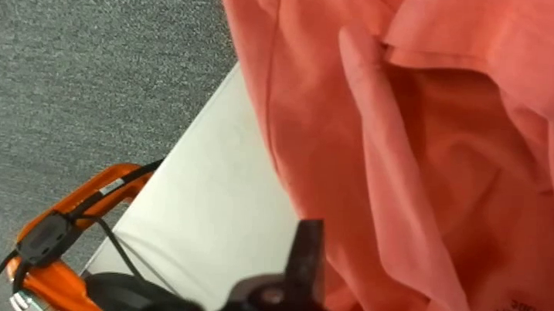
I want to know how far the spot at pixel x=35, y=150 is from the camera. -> 178.8 cm.
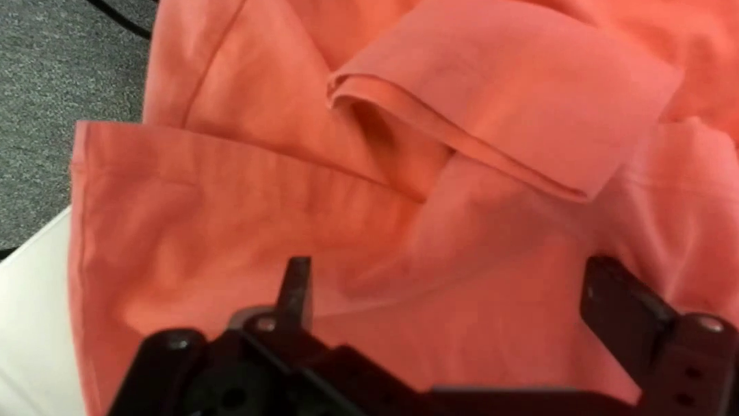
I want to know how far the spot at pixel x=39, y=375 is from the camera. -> 26.3 cm.
